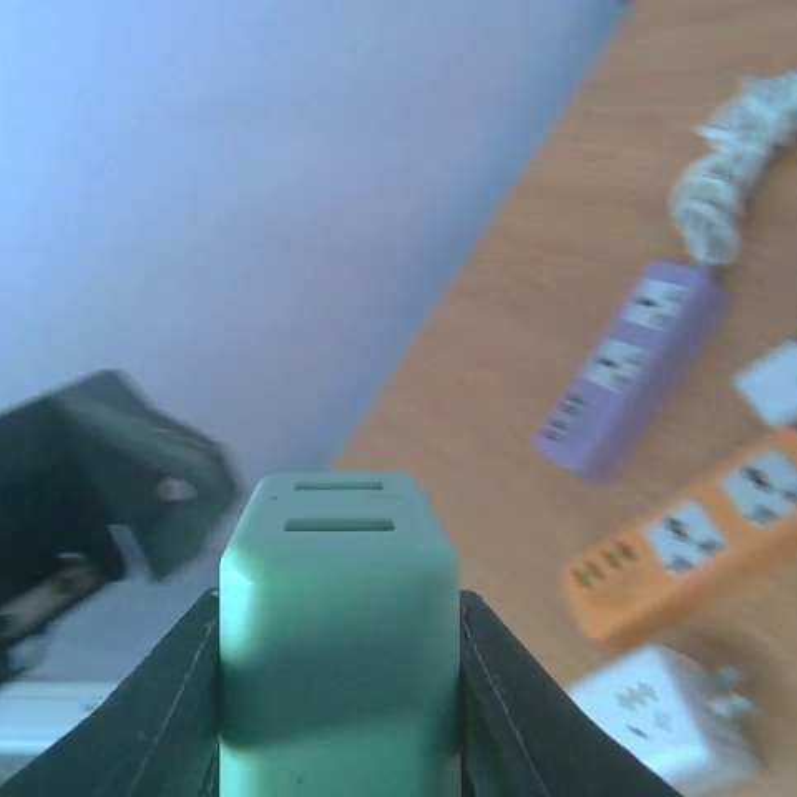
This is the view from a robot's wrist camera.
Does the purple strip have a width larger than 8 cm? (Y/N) N
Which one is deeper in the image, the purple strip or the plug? The purple strip
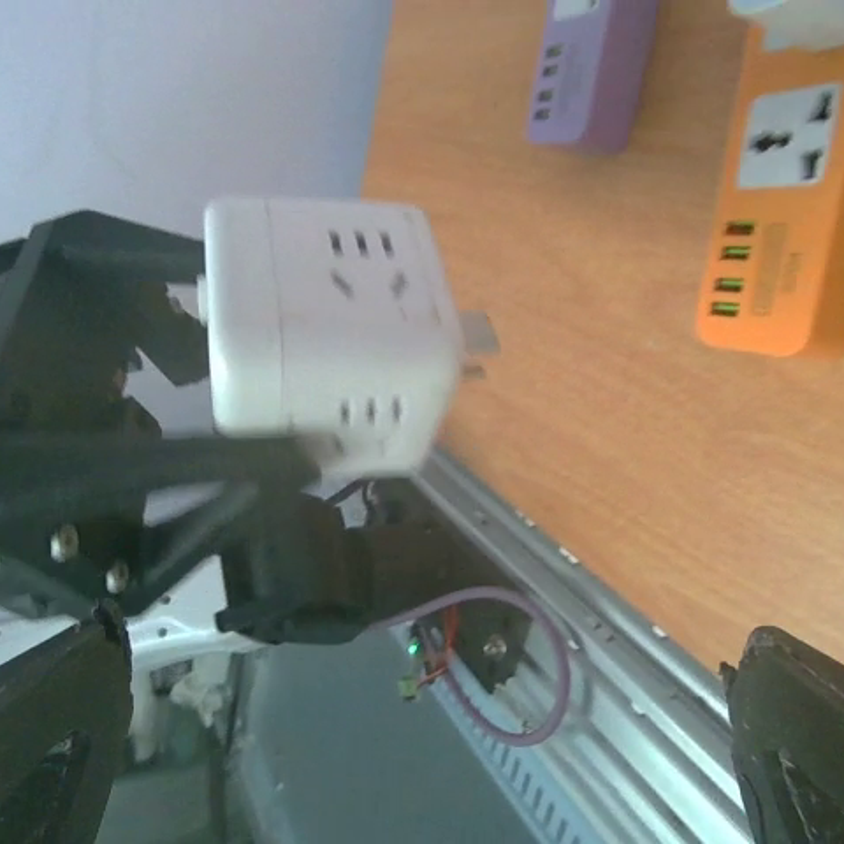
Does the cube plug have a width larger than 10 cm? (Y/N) N
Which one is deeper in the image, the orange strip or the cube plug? The orange strip
